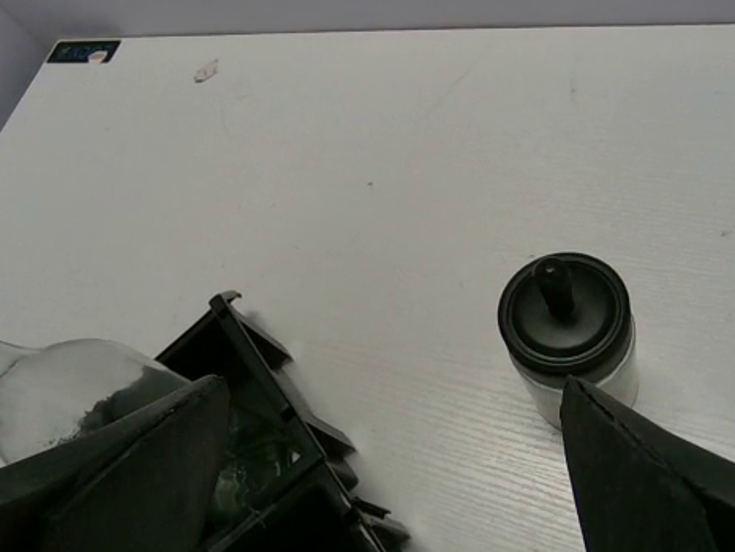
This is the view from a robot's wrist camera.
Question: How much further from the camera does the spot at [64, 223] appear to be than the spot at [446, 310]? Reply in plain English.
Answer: The spot at [64, 223] is farther by 21.3 centimeters.

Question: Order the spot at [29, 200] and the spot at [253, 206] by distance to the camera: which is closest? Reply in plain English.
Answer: The spot at [253, 206] is nearer the lens.

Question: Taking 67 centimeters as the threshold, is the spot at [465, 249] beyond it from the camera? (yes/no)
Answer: No.

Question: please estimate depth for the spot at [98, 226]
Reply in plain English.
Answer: It's roughly 61.8 centimeters from the lens.

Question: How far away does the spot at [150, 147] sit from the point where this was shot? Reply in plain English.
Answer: I'd say 64.3 centimeters.

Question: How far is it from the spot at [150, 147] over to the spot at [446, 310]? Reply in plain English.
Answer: Just about 37.5 centimeters.

